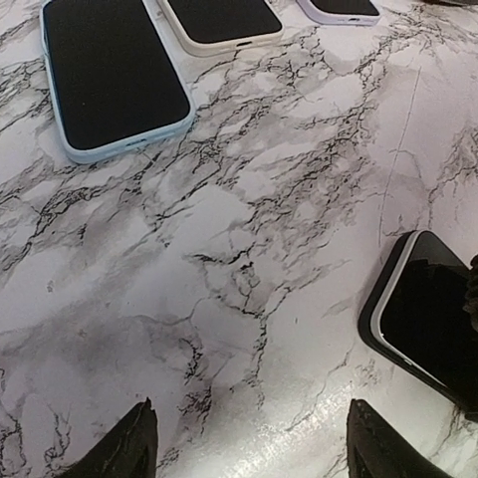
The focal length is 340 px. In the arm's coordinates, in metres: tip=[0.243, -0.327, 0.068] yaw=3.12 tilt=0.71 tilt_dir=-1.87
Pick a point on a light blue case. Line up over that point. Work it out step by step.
Light blue case: at (84, 156)
Spot straight below the gripper: (223, 389)
Gap right in the image ~ -0.073 m
Gap up in the image ~ 0.111 m
Image right, in the arm's axes = (cos(yaw), sin(yaw)) = (cos(3.12), sin(3.12)) = (-1.000, 0.022)
Image up, in the arm's axes = (-sin(yaw), cos(yaw)) = (-0.022, -1.000)
Move = gap right * image right + gap up * image up = -0.073 * (-1.000, 0.022) + 0.111 * (-0.022, -1.000) = (0.071, -0.113) m
New position = tip + move = (0.243, -0.327) + (0.071, -0.113) = (0.314, -0.440) m
Distance to move = sqrt(0.071**2 + (-0.113)**2) = 0.133 m
Already lined up (within 0.02 m)? 0.133 >= 0.02, so no
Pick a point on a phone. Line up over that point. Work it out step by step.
Phone: at (120, 99)
Spot straight below the gripper: (223, 389)
Gap right in the image ~ -0.059 m
Gap up in the image ~ 0.148 m
Image right, in the arm's axes = (cos(yaw), sin(yaw)) = (cos(3.12), sin(3.12)) = (-1.000, 0.022)
Image up, in the arm's axes = (-sin(yaw), cos(yaw)) = (-0.022, -1.000)
Move = gap right * image right + gap up * image up = -0.059 * (-1.000, 0.022) + 0.148 * (-0.022, -1.000) = (0.056, -0.149) m
New position = tip + move = (0.243, -0.327) + (0.056, -0.149) = (0.299, -0.476) m
Distance to move = sqrt(0.056**2 + (-0.149)**2) = 0.159 m
Already lined up (within 0.02 m)? 0.159 >= 0.02, so no
